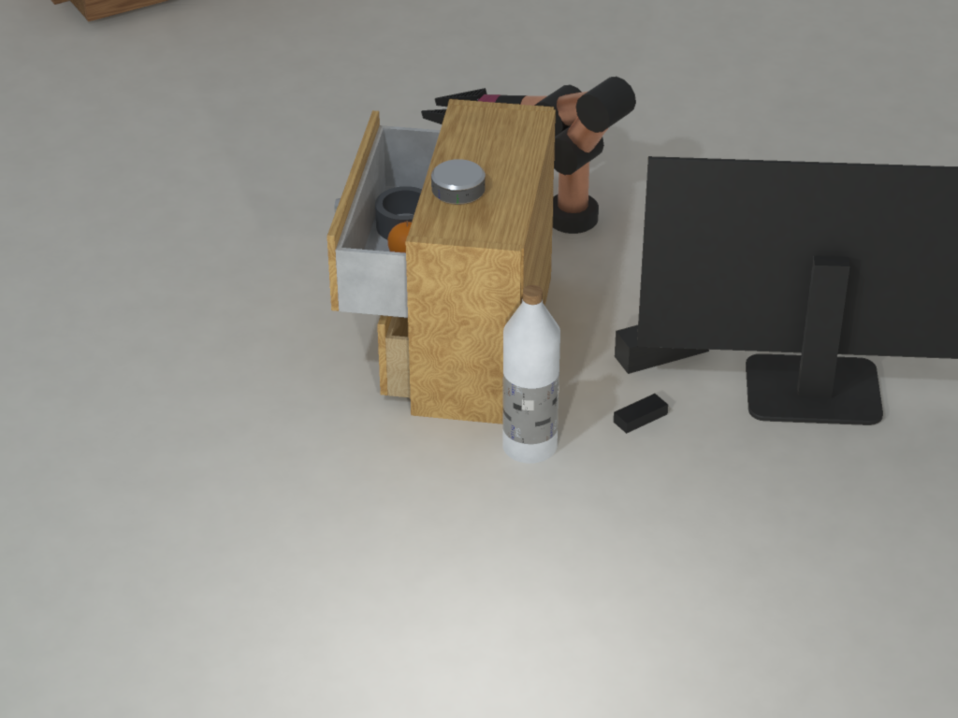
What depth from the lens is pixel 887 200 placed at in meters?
3.102

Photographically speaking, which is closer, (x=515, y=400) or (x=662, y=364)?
(x=515, y=400)

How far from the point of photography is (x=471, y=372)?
3.228 metres

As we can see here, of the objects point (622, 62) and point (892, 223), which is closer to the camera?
point (892, 223)

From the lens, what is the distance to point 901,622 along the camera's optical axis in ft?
9.630

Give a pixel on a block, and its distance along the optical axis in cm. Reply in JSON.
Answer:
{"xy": [640, 413], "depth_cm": 327.2}

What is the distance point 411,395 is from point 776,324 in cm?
60.7

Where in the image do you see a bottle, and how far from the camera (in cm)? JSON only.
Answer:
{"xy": [530, 380], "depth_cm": 310.5}

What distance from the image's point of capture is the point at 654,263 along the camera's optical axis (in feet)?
10.512

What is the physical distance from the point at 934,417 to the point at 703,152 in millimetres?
859

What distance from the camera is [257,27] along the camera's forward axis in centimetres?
431.6

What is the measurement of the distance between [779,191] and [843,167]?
0.104 meters

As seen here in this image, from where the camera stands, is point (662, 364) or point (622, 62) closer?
point (662, 364)

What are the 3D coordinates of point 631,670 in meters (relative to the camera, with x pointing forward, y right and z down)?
(2.862, 0.217, 0.445)

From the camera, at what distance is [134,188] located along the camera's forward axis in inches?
150.82

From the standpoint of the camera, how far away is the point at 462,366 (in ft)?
10.571

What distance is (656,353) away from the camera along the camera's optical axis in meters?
3.386

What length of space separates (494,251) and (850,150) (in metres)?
1.137

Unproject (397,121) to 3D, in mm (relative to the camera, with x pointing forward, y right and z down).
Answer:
(4018, -164, -477)
